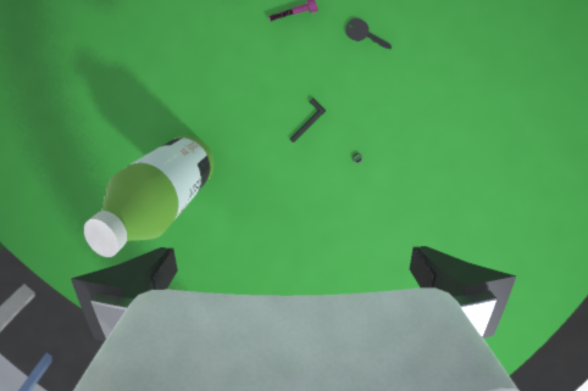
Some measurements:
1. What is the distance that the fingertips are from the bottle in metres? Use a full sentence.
The bottle lies roughly 0.140 m from the fingertips.
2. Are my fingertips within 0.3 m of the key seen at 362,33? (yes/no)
Yes
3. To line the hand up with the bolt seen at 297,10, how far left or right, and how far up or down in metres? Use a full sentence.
To center the bolt seen at 297,10 on the tool axis, the gripper moves 0.004 m right and 0.156 m up.
